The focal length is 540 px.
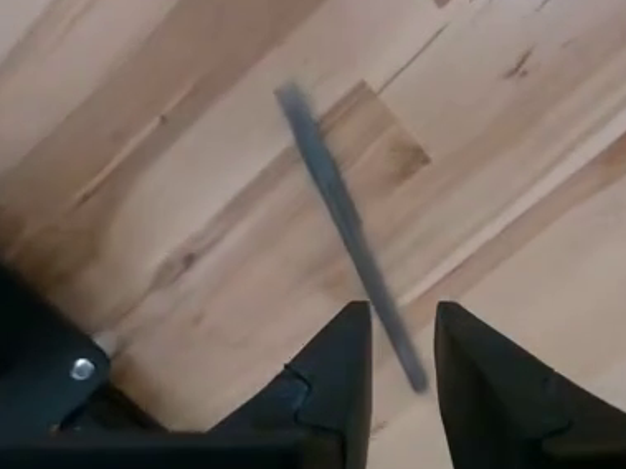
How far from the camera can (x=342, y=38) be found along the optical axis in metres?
0.205

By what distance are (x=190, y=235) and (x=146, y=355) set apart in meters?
0.061

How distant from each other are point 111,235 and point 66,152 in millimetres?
37

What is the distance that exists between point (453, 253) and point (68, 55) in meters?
0.172

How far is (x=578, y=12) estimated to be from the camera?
0.649ft

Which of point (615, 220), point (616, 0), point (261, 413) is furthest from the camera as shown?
point (615, 220)

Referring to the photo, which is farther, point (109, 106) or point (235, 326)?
point (235, 326)

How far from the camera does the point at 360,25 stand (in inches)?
7.99

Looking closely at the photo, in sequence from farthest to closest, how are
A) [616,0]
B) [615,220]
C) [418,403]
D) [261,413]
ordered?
[418,403], [615,220], [616,0], [261,413]

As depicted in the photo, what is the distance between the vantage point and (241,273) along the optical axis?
234 millimetres

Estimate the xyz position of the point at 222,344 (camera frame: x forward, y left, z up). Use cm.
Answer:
(24.4, 4.0, -4.9)

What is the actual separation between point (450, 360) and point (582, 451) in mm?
39

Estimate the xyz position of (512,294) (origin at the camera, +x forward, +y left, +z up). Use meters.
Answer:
(0.232, -0.090, -0.027)

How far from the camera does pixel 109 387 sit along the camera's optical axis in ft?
0.818

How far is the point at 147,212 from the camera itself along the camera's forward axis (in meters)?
0.227

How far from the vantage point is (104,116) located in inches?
8.53

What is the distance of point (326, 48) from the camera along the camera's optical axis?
0.206 m

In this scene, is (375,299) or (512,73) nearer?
(512,73)

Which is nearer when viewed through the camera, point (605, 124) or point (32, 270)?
point (605, 124)

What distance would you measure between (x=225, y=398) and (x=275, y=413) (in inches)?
7.87

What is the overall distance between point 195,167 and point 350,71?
7.3 centimetres

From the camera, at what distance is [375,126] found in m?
0.214

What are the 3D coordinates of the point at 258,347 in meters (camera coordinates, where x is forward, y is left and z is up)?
(0.244, 0.024, -0.051)
